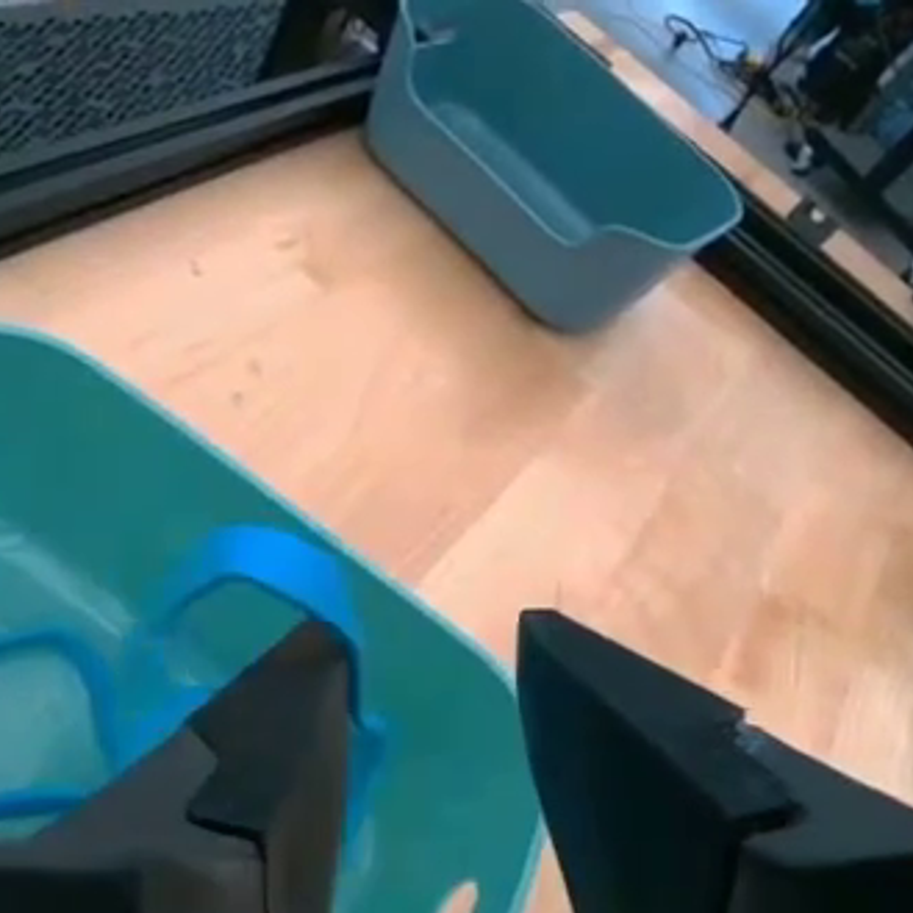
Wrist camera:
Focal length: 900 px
How far to the left or right of where the gripper is pointing is the corner teal basket at pixel <517, 140>? No need to be exact. -> 7 centimetres right, more or less.
How far should the end effector advance along its axis to be level with the corner teal basket at pixel <517, 140>? No need to be exact. -> About 37 centimetres along the axis.
in my own camera frame should I move up or down so I'm pointing straight at the corner teal basket at pixel <517, 140> -> Camera frame says up.
